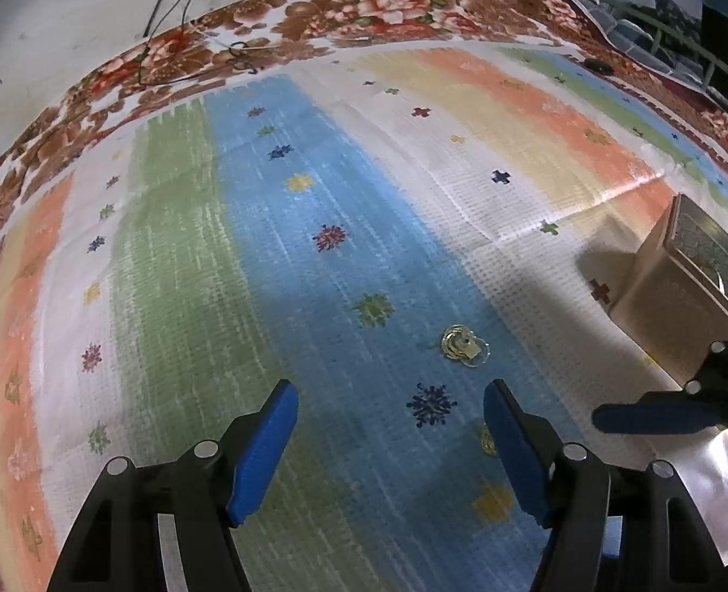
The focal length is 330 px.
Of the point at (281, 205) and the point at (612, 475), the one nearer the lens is the point at (612, 475).
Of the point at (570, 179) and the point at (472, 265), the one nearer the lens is the point at (472, 265).
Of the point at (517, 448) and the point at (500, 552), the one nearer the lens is the point at (517, 448).
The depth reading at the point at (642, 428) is 3.7 inches.
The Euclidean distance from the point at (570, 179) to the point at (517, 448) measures 10.2 inches.
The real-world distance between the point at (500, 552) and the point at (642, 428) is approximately 3.3 inches.
